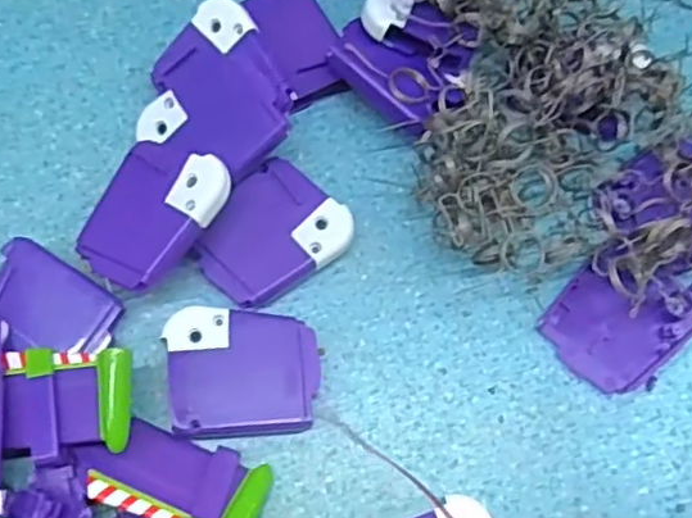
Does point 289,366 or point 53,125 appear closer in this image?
point 289,366

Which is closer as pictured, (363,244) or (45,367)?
(45,367)

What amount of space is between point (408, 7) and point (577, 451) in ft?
0.67

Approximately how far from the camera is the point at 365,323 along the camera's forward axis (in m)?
0.32

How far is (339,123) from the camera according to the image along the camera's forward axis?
13.78 inches

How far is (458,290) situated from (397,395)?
54 mm

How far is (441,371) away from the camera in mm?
314

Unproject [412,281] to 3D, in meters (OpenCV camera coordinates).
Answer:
(0.029, 0.010, 0.327)

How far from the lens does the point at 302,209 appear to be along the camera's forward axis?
1.046ft

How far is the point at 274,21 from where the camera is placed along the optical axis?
354mm

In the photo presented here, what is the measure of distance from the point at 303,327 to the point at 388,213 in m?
0.07

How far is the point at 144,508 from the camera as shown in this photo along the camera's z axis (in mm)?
266

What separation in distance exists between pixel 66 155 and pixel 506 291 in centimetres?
20.6

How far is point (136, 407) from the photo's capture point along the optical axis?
29.6 centimetres

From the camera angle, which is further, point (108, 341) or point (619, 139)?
point (619, 139)

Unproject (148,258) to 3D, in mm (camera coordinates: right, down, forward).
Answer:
(-78, 0, 288)

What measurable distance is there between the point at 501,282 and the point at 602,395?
62 millimetres

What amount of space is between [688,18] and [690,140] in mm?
69

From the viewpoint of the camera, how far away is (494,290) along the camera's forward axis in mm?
328

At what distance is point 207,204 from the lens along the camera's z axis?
29.4cm

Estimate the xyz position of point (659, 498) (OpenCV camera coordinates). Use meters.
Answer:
(0.124, 0.095, 0.303)
